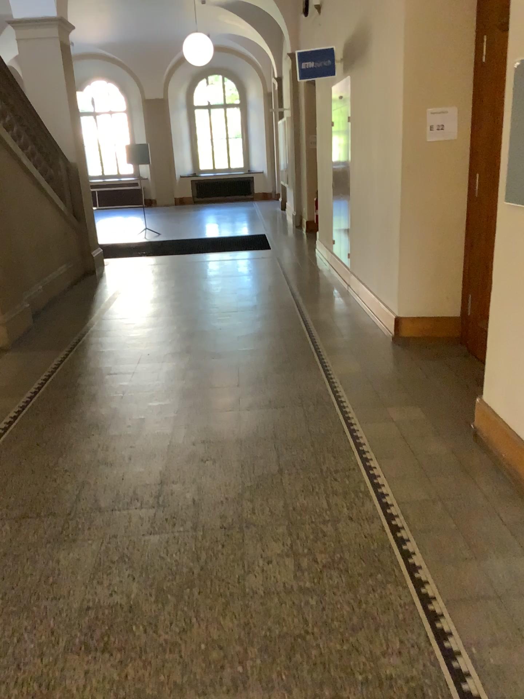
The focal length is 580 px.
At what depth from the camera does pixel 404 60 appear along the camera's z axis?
4.10m

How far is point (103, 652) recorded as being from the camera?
1.91m

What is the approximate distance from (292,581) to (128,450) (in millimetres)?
1390

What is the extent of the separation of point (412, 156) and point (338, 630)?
3.43 m

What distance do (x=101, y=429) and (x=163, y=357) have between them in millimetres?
1211

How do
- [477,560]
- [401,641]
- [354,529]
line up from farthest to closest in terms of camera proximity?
1. [354,529]
2. [477,560]
3. [401,641]

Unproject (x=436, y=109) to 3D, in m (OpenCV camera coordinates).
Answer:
(1.26, -1.67, 4.16)

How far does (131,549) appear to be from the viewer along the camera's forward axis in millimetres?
2412

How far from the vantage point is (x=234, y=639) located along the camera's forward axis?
1.94 m

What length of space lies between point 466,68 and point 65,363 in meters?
3.71

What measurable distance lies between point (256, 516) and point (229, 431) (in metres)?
0.87

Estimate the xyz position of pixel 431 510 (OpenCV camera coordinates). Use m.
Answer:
(0.75, 0.74, 2.55)

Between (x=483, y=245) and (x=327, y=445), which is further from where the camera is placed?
(x=483, y=245)

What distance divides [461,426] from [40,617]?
2326 millimetres

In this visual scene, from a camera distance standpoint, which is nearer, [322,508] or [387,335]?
[322,508]

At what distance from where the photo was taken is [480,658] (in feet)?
5.93

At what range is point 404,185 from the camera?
172 inches

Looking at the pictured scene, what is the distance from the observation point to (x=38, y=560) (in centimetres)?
238

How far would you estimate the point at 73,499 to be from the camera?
2.79 metres

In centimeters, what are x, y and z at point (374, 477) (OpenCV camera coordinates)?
(55, 66, 283)

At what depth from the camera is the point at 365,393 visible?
12.5 feet

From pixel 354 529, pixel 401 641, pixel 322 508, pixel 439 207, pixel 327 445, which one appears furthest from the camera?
pixel 439 207

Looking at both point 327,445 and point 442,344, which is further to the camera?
point 442,344
